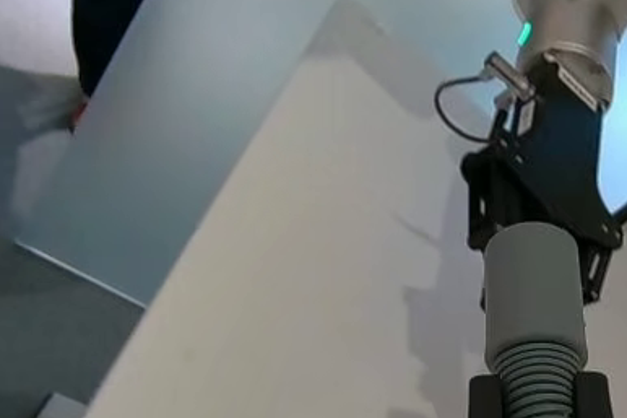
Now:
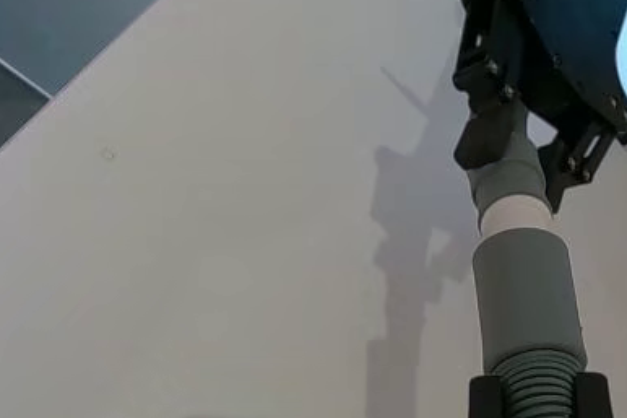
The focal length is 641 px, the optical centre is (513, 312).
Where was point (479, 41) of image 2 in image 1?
[484, 207]
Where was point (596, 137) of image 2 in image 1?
[597, 256]
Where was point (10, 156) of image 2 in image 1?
[115, 378]
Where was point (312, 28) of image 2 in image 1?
[332, 199]
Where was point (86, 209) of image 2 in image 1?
[176, 406]
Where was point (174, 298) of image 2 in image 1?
out of view
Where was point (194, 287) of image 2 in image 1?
out of view
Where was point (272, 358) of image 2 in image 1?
out of view
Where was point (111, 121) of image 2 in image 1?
[185, 326]
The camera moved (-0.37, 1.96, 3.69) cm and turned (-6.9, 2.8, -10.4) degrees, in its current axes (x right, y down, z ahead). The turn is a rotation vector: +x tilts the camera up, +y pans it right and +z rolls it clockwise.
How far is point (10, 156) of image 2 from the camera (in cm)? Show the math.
In image 1: (115, 378)
Lens distortion: too large to triangulate
Estimated depth ~ 22.9 cm
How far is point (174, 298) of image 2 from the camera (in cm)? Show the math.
In image 1: out of view, so can't triangulate
Estimated depth ~ 27.1 cm
